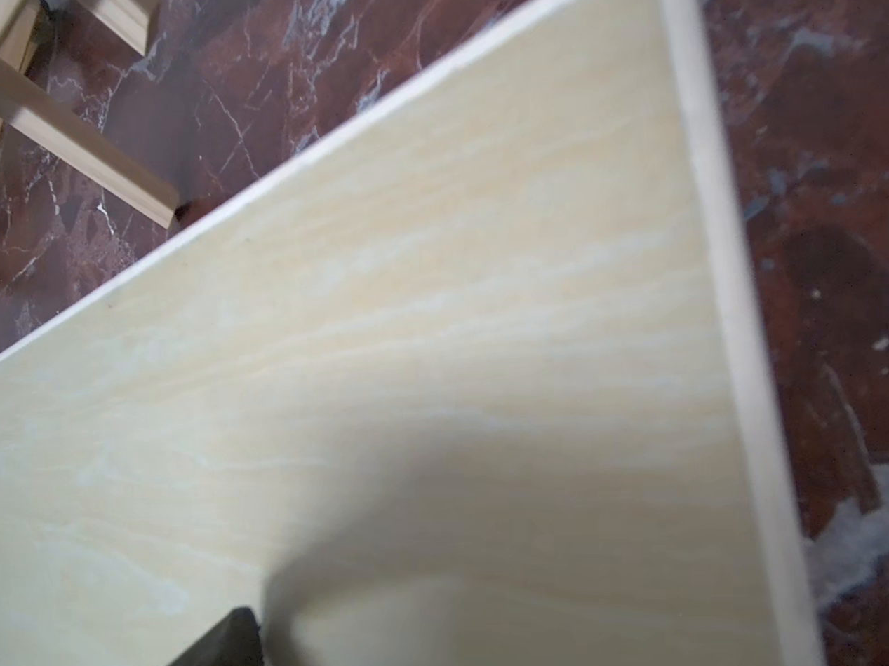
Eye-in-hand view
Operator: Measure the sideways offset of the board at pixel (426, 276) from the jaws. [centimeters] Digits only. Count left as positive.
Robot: 1.1
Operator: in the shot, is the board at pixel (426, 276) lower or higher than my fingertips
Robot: higher
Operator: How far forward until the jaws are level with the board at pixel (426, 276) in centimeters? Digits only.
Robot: 0.9
